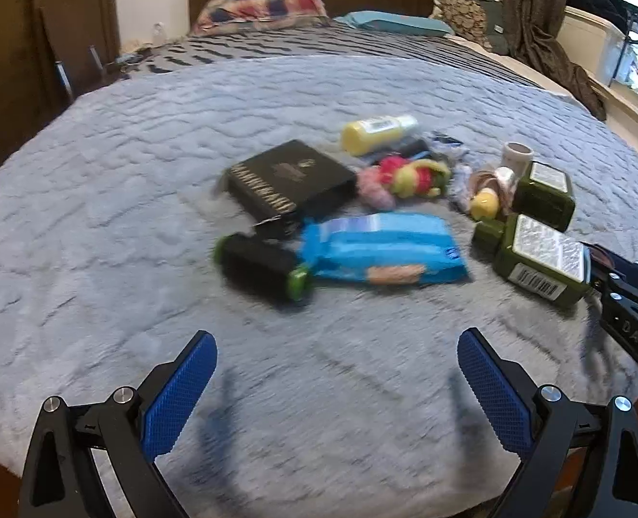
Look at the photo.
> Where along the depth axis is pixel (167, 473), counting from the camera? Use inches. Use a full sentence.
In this image, the depth of pixel (167, 473) is roughly 3.8 in.
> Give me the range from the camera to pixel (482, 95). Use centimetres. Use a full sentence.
The camera is separated from pixel (482, 95) by 40.8 cm.
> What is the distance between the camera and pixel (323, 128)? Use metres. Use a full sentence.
The distance from the camera to pixel (323, 128) is 0.285 m.
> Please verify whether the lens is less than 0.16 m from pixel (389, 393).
yes
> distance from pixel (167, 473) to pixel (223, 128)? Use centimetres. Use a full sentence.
The actual distance between pixel (167, 473) and pixel (223, 128) is close to 30.8 cm.
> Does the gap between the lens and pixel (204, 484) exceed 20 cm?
no
